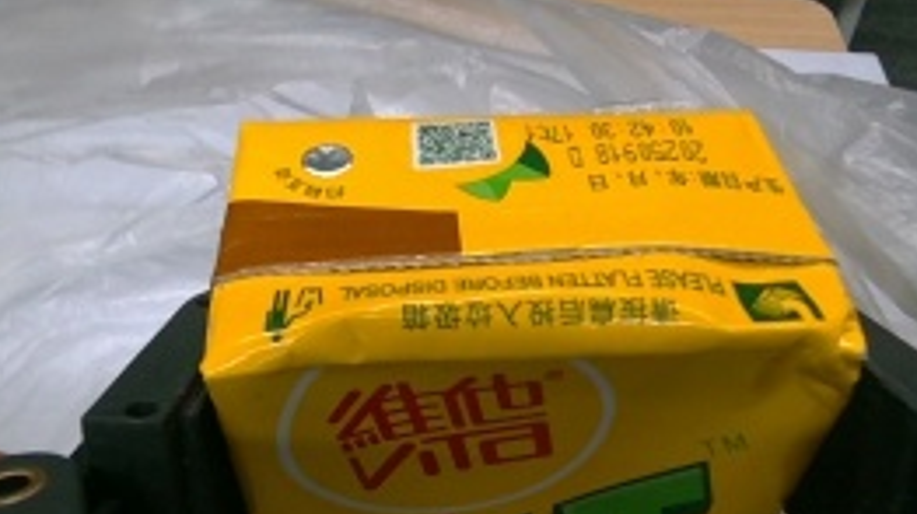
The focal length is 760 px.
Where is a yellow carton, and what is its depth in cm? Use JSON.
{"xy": [533, 361], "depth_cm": 6.4}
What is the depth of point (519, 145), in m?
0.08
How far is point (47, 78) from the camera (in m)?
0.17
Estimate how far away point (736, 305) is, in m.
0.07
